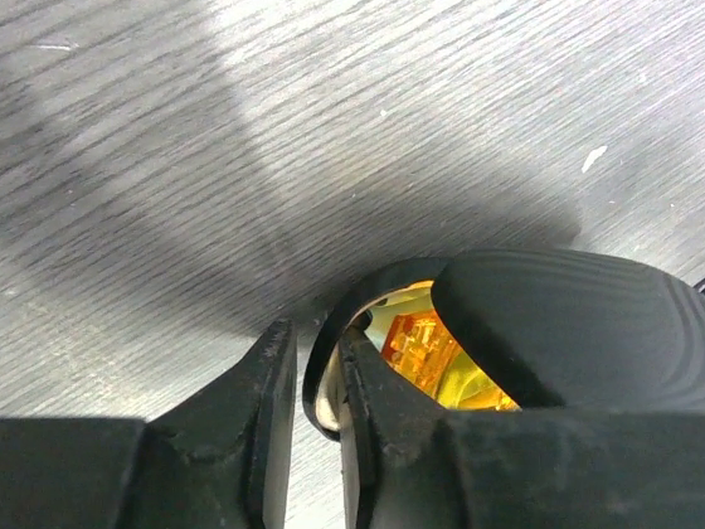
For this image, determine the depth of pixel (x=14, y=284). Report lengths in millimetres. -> 96 millimetres.
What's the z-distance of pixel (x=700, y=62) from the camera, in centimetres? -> 18.3 centimetres.
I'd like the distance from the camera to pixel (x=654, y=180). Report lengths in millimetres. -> 222 millimetres.
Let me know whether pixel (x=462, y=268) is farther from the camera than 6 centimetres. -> Yes.
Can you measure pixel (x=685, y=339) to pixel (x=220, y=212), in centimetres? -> 12.1 centimetres.
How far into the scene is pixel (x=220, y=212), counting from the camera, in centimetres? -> 11.2 centimetres.
